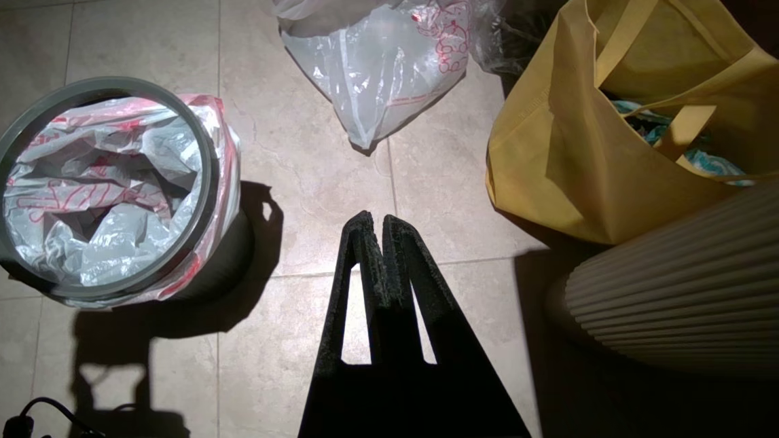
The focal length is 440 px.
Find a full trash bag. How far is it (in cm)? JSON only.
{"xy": [378, 62], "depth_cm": 68.0}
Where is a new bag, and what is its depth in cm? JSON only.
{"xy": [107, 197], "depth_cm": 51.8}
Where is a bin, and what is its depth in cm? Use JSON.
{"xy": [1, 145], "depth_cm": 49.0}
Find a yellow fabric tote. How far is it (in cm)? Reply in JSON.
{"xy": [562, 149], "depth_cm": 55.6}
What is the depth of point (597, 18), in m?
0.457
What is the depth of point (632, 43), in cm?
47.2
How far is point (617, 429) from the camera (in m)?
0.613
